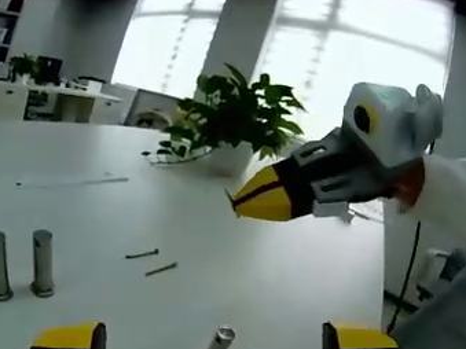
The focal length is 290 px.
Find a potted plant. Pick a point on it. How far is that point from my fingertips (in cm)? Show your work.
Where the fingertips would meet: pixel (217, 335), depth ≈ 11.6 cm
Potted plant: pixel (239, 118), depth ≈ 90.5 cm
Forward = object depth − fingertip depth = 90.5 − 11.6 = 78.9 cm
Right of the fingertips ≈ 9.5 cm
Down from the fingertips ≈ -31.6 cm
Distance = √(forward² + right² + down²) = √(78.9² + 9.5² + (-31.6)²) = 85.5 cm
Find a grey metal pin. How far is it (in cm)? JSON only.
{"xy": [41, 286], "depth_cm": 24.3}
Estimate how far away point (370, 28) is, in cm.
201.6
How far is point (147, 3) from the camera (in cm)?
361.4
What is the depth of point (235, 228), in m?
0.57
